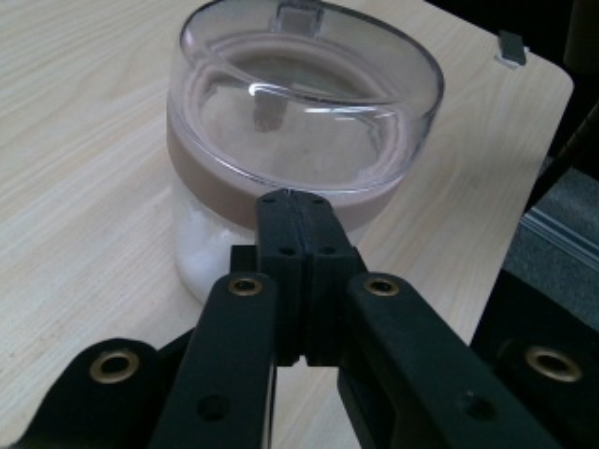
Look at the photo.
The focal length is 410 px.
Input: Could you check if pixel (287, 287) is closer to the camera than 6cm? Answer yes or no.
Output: no
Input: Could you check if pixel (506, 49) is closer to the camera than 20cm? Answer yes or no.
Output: no
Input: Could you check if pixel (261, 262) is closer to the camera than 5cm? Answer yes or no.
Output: no
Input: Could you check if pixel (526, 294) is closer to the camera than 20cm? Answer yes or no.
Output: no
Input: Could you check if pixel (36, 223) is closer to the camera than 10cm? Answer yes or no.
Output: no
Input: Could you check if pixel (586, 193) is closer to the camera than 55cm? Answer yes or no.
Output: no
